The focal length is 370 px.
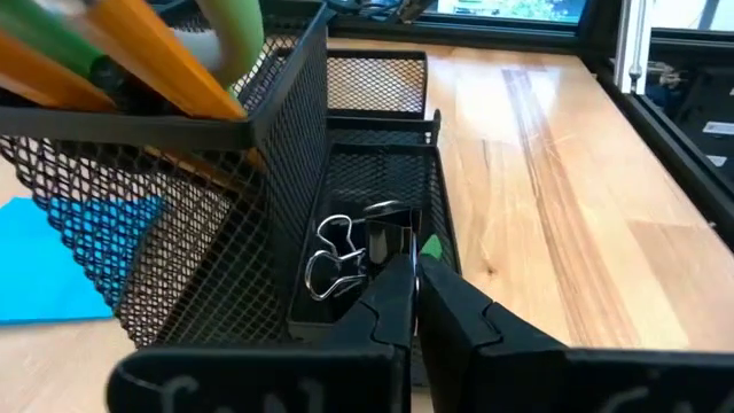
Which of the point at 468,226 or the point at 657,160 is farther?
the point at 657,160

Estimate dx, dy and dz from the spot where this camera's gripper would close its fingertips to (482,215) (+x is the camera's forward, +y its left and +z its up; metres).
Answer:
(0.099, -0.053, 0.017)

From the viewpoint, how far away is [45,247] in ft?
0.55

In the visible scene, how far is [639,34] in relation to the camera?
0.34m

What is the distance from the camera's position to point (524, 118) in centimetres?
30.4

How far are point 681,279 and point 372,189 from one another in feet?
0.52

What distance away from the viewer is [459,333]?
0.205 ft

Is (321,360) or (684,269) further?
(684,269)

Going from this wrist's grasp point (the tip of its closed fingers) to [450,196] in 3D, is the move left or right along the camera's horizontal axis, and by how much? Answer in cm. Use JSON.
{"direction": "right", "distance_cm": 3.7}

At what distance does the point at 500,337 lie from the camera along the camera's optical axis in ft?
0.20

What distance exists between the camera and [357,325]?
0.217ft

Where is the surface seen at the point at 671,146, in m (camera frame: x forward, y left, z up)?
(0.263, -0.216, 0.046)

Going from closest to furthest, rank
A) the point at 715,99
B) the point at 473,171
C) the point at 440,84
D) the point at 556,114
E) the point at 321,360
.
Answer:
1. the point at 321,360
2. the point at 473,171
3. the point at 556,114
4. the point at 440,84
5. the point at 715,99

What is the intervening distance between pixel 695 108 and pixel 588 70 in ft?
0.44

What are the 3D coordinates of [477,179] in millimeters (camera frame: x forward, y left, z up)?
(236, -68, 20)

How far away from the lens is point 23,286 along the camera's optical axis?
15.1cm

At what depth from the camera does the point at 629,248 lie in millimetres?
190

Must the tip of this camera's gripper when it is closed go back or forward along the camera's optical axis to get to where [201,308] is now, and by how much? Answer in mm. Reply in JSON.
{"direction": "forward", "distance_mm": 26}

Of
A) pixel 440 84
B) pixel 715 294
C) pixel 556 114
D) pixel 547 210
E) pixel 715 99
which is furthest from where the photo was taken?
pixel 715 99

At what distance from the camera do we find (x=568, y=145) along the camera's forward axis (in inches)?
10.73

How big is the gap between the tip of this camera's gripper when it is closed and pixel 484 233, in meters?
0.10

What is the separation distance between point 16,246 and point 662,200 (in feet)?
1.13

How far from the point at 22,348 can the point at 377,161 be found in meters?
0.19

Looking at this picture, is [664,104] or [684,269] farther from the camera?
[664,104]

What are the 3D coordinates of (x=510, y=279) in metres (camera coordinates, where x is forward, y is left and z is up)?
(0.172, -0.065, -0.032)

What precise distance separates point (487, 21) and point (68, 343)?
19.34 inches

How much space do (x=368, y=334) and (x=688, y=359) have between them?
0.04m
